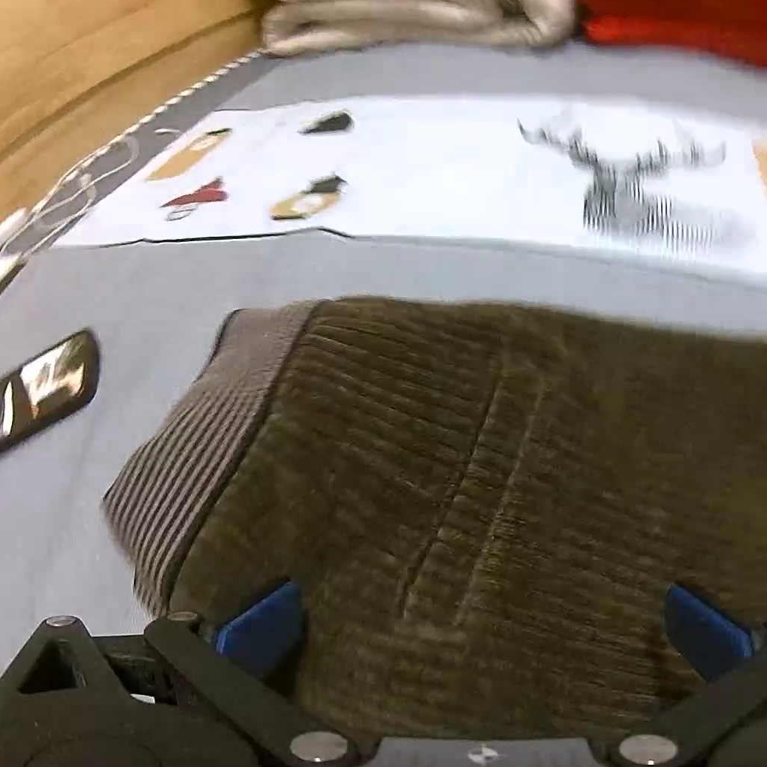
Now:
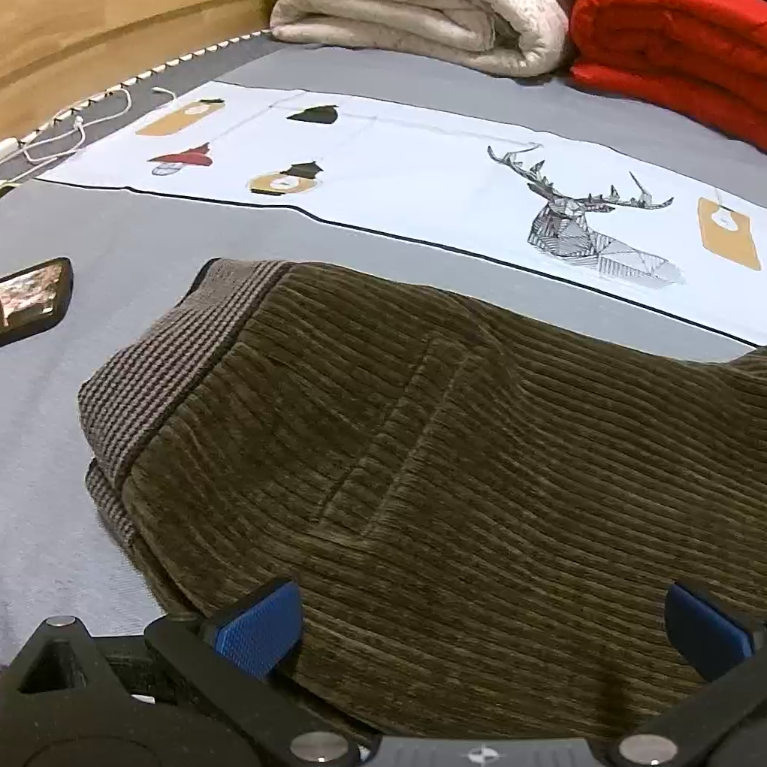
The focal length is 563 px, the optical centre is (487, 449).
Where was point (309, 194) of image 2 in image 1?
[336, 211]
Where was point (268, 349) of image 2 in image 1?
[309, 418]
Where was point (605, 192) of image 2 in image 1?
[654, 152]
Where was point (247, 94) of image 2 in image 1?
[254, 117]
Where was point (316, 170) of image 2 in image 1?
[339, 182]
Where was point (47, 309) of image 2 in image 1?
[75, 389]
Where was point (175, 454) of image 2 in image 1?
[220, 562]
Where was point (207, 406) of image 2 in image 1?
[249, 498]
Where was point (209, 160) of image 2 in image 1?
[224, 194]
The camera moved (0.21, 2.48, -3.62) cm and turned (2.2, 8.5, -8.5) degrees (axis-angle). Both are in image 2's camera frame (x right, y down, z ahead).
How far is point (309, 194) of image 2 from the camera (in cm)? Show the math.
In image 1: (336, 211)
Lens distortion: too large to triangulate
Estimated depth ≈ 40.3 cm
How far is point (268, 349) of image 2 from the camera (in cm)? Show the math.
In image 1: (309, 418)
Lens distortion: too large to triangulate
Estimated depth ≈ 20.8 cm
